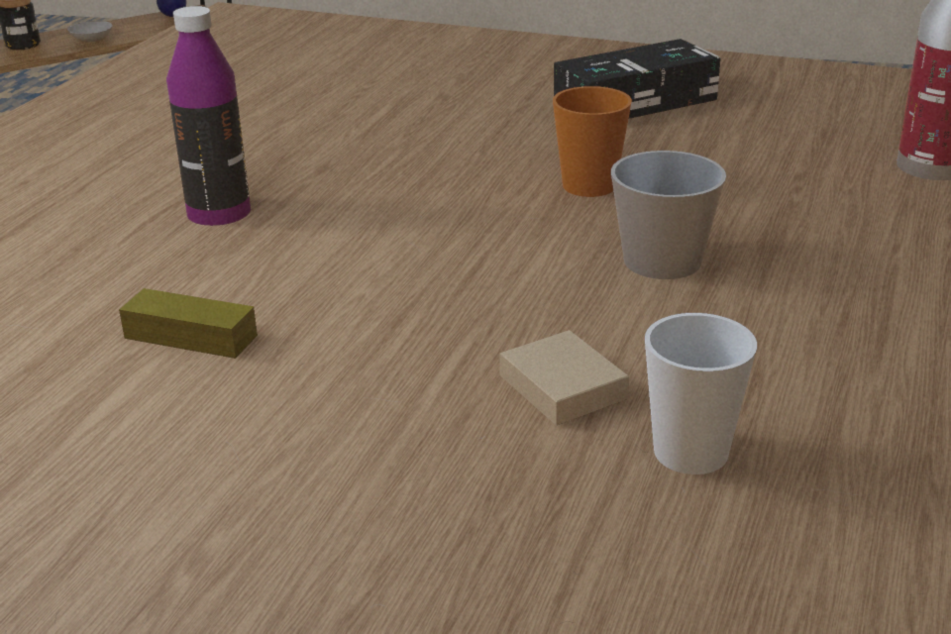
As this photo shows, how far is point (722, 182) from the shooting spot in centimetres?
97.3

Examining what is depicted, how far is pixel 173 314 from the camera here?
3.016ft

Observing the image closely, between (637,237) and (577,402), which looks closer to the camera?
(577,402)

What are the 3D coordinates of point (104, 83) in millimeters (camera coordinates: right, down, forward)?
(-431, -271, 1437)

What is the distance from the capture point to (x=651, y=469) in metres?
0.789

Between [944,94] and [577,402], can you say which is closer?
[577,402]

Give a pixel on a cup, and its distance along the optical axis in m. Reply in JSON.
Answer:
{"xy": [666, 221], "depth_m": 0.968}

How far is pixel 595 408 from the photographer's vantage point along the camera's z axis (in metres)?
0.844

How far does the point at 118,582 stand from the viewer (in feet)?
2.319

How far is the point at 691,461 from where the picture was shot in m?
0.777

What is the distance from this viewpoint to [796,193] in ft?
3.745

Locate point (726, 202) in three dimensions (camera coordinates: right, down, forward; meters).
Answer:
(0.229, -0.104, 1.128)

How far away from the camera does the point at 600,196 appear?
1144 mm

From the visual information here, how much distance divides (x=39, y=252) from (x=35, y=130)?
0.299m

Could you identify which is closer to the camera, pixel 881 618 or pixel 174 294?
pixel 881 618

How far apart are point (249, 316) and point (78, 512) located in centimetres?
21.5

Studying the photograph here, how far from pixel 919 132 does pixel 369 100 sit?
0.580 meters

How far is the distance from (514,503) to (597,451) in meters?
0.077
